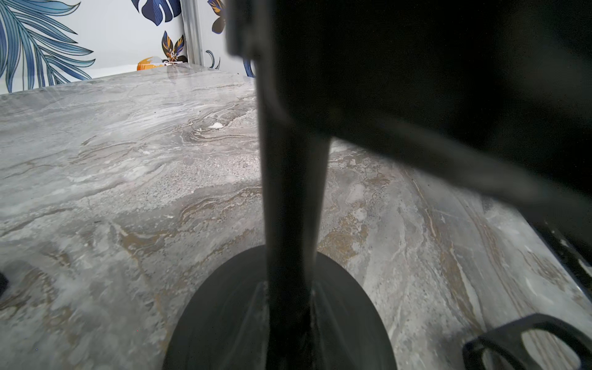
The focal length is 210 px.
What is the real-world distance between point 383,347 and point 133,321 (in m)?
0.14

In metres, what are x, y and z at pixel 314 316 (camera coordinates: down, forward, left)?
(0.045, 0.070, -0.008)

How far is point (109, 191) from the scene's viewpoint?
0.18 metres

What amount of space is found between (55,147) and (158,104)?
5.63 inches

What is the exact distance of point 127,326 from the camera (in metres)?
0.11

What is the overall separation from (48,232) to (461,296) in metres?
0.29

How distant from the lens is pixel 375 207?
0.689 ft

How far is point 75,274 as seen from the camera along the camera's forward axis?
0.13 meters

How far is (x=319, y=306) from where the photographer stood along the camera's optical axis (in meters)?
0.07

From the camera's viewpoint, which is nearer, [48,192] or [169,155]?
[48,192]

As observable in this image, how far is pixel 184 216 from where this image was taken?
0.17 metres

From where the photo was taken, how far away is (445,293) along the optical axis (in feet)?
0.49

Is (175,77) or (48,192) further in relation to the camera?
(175,77)

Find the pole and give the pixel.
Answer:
(291,192)

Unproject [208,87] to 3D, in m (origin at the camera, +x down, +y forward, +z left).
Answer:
(-0.169, 0.428, 0.171)

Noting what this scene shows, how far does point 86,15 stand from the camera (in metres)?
0.40

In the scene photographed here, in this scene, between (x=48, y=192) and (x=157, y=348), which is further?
(x=48, y=192)

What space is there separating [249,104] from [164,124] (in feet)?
0.49
